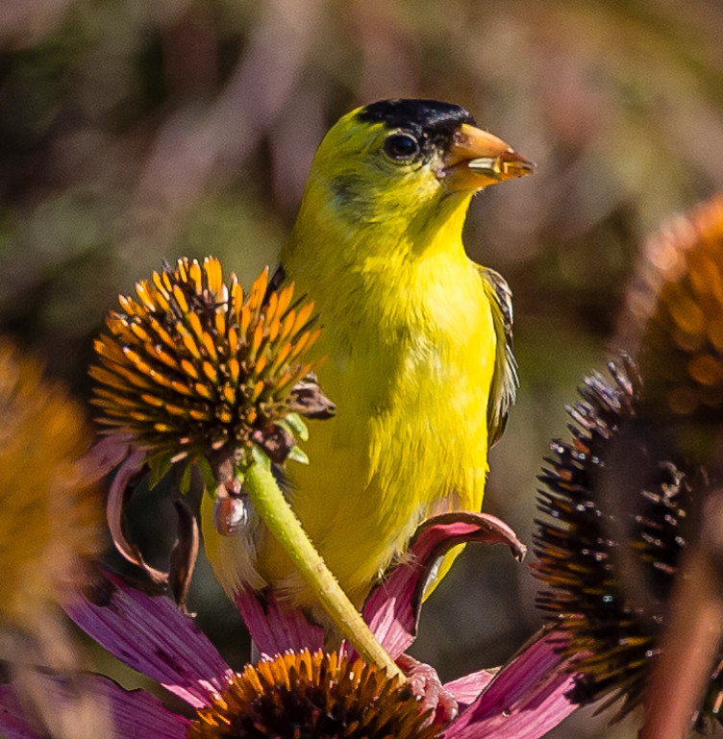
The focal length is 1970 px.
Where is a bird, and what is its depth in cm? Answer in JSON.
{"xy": [390, 345], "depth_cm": 33.8}
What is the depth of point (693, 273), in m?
0.232
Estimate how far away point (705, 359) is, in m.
0.229
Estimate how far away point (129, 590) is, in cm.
28.6
